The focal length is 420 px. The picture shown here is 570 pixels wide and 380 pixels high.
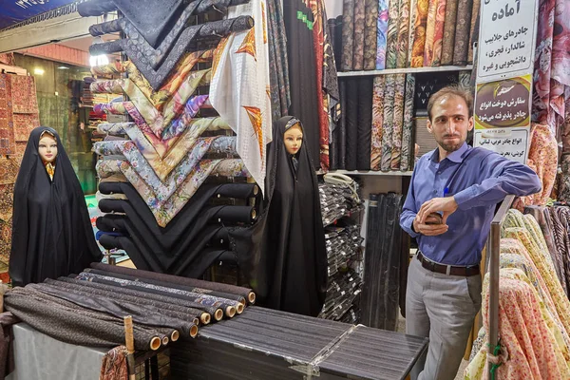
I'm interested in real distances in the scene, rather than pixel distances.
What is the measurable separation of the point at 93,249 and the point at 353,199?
1.97 metres

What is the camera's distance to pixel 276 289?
2324 mm

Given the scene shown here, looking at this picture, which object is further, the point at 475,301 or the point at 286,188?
the point at 286,188

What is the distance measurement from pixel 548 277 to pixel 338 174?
6.92 ft

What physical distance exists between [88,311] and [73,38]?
8.86ft

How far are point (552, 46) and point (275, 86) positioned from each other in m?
1.57

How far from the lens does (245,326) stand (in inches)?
70.4

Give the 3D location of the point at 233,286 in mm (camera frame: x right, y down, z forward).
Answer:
(-260, 484, 2102)

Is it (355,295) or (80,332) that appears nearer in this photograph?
(80,332)

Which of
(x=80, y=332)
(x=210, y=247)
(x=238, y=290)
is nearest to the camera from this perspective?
(x=80, y=332)

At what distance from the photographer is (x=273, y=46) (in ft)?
8.73

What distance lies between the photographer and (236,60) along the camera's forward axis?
7.11 ft

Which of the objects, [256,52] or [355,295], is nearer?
[256,52]

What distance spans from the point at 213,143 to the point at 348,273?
71.6 inches

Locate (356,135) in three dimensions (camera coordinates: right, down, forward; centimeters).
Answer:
(62, -48, 365)

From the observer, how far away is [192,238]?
93.9 inches

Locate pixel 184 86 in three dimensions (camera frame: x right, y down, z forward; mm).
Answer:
(-566, -582, 2367)

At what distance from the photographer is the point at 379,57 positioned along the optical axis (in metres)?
3.46

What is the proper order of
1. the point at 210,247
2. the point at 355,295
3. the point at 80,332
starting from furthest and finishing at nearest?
the point at 355,295 → the point at 210,247 → the point at 80,332

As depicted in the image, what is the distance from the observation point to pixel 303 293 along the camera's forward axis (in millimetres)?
2387

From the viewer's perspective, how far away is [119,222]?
263 centimetres

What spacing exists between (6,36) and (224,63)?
3058 millimetres

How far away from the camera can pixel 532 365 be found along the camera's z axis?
1.01m
